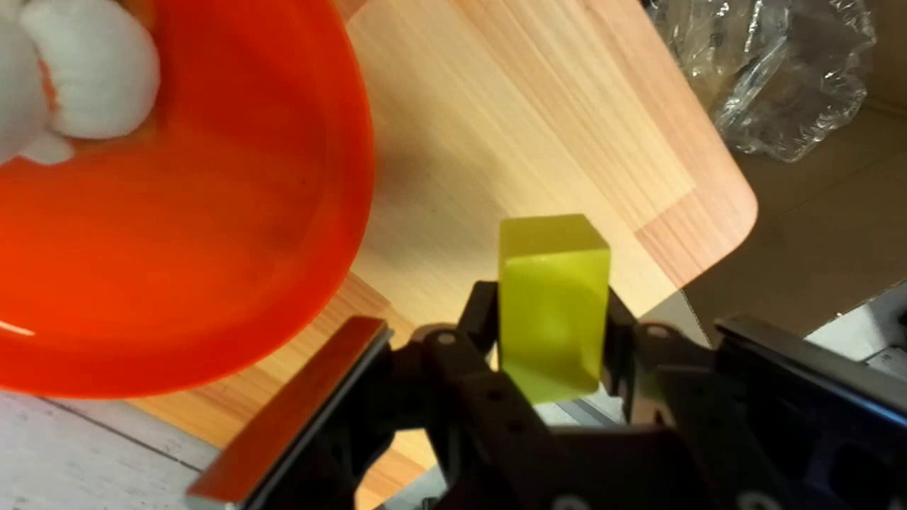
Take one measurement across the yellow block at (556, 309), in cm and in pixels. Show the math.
True size ≈ 2.9 cm
Edges: (499, 309), (606, 309)
Size in pixels = 606 - 499 = 107 px
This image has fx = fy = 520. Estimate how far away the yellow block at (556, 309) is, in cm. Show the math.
Distance from the camera = focal length · true size / size in pixels = 520 · 2.9 / 107 = 14.1 cm
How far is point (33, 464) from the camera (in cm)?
18.3
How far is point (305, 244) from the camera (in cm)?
19.0
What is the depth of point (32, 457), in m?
0.18
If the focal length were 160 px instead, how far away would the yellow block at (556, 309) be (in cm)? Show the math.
Distance from the camera = focal length · true size / size in pixels = 160 · 2.9 / 107 = 4.3 cm
